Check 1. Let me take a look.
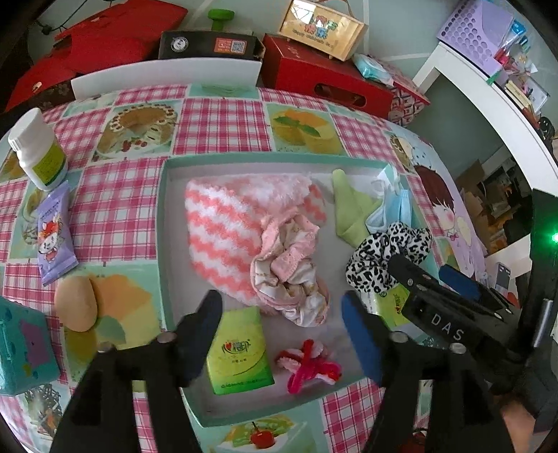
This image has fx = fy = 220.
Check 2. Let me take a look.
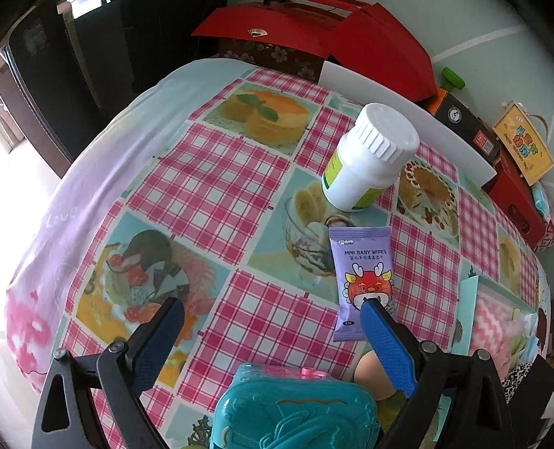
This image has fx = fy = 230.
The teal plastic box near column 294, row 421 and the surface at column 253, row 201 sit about 17.3 cm from each other.
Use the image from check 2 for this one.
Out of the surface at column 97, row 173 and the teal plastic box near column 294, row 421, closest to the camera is the teal plastic box near column 294, row 421.
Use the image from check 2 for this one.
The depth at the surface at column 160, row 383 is 12.5 cm.
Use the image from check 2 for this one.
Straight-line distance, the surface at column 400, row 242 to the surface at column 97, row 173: 33.9 cm.
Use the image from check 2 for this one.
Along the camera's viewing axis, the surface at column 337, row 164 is 17.5 cm out.
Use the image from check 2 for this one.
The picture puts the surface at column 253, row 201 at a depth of 20.2 cm.
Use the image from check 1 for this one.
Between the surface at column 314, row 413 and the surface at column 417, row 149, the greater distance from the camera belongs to the surface at column 417, row 149.
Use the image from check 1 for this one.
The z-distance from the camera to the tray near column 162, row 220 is 16.5 cm.
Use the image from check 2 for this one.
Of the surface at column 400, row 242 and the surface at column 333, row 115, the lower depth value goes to the surface at column 400, row 242.
